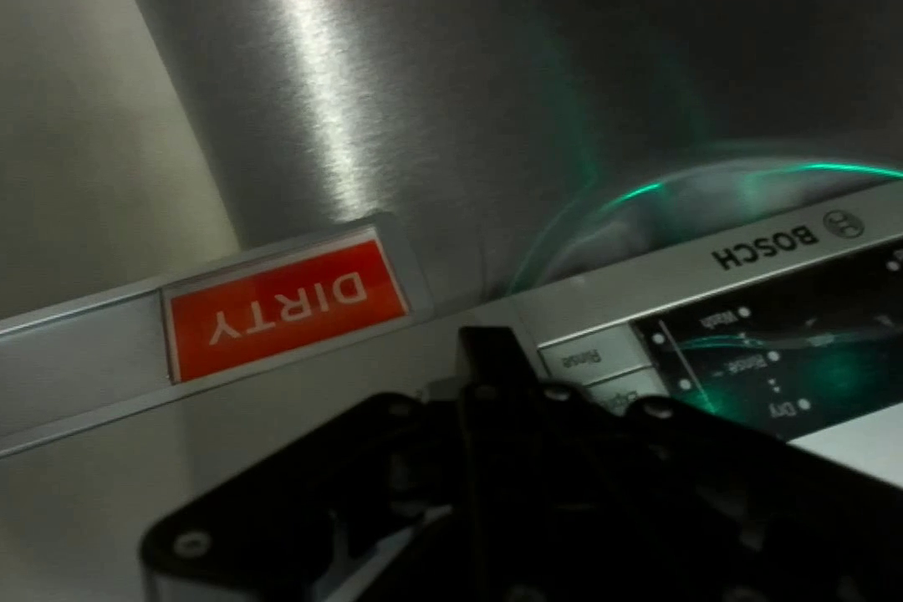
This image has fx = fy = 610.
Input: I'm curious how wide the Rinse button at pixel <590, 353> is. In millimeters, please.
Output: Roughly 14 millimeters
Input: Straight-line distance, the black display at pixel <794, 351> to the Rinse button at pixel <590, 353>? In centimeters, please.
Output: Roughly 5.9 centimeters
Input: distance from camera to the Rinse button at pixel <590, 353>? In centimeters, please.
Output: Roughly 17.9 centimeters
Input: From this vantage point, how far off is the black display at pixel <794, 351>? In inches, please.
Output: Roughly 7.0 inches
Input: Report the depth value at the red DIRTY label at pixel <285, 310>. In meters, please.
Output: Roughly 0.205 meters
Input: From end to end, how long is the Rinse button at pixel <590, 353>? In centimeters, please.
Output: Roughly 2.8 centimeters
